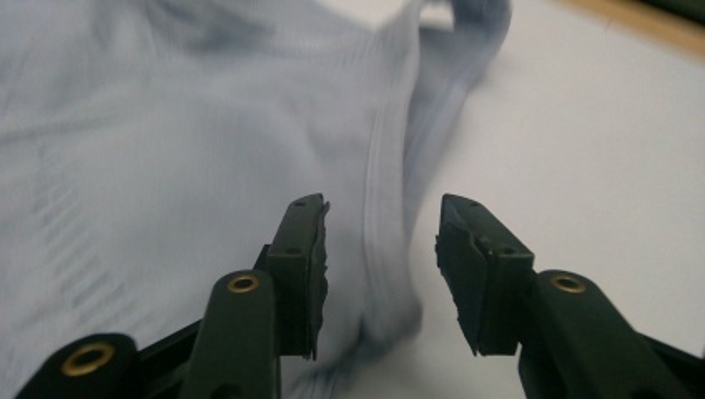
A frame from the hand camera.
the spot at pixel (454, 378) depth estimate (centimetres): 12.5
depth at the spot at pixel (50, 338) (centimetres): 9.5
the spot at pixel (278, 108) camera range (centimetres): 16.5
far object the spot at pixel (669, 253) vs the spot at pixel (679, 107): spot at pixel (679, 107)
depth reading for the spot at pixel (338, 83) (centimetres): 18.0
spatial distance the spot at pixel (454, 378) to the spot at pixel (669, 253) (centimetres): 11.8
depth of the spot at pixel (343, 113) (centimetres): 16.7
